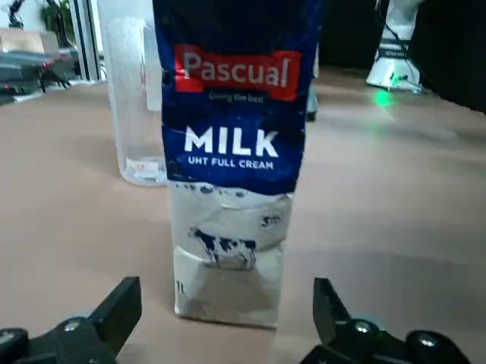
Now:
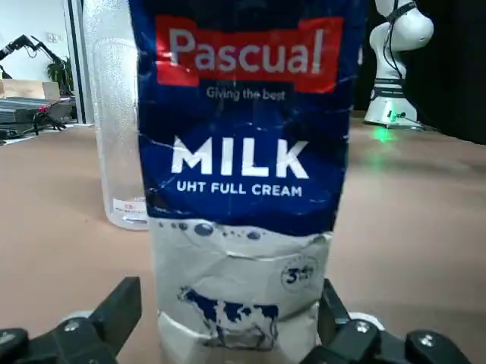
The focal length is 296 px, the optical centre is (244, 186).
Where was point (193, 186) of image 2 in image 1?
[199, 160]
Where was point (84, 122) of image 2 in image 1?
[88, 79]
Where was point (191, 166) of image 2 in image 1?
[198, 146]
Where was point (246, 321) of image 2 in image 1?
[234, 250]
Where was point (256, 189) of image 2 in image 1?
[242, 163]
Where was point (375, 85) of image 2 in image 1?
[380, 45]
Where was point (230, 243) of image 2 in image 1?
[224, 199]
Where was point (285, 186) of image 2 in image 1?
[261, 162]
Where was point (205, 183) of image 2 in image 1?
[207, 159]
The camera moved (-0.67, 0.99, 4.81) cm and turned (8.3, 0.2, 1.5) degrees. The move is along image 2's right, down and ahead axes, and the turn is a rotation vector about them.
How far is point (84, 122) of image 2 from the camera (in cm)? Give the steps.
Match in image 1: (88, 79)
Lens distortion: small
Without the rotation = (88, 79) rotated by (-8.3, -0.2, -1.5) degrees = (91, 129)
Parallax in x = 91 − 84 = 7 px, too small to triangulate
Estimated depth ≈ 81.8 cm
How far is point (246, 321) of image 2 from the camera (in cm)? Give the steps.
Match in image 1: (234, 250)
Lens distortion: small
Without the rotation = (234, 250) rotated by (-8.3, -0.2, -1.5) degrees = (235, 297)
Parallax in y = 297 − 321 = -24 px
Pixels from centre = 297 − 186 = 111 px
Depth = (focal length × move down − pixels from centre × move ahead) / parallax = (296 × 0.99 − 111 × 4.81) / (-24) = (293.04 − 533.91) / (-24) = -240.87 / (-24) = 10.0 cm
